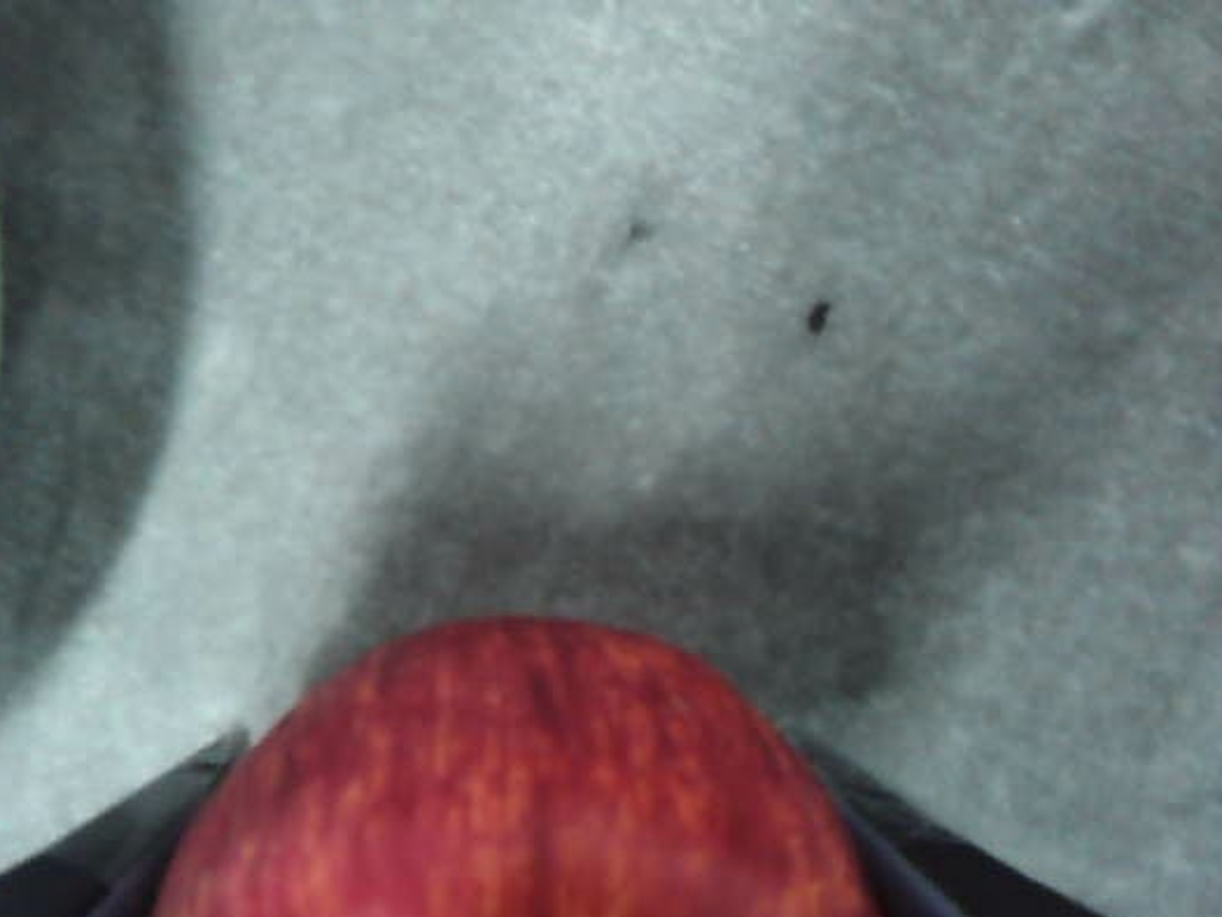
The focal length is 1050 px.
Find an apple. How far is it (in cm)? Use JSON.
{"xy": [525, 841], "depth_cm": 7.8}
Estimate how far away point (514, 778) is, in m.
0.082
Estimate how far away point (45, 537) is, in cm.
14.5
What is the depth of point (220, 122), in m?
0.135
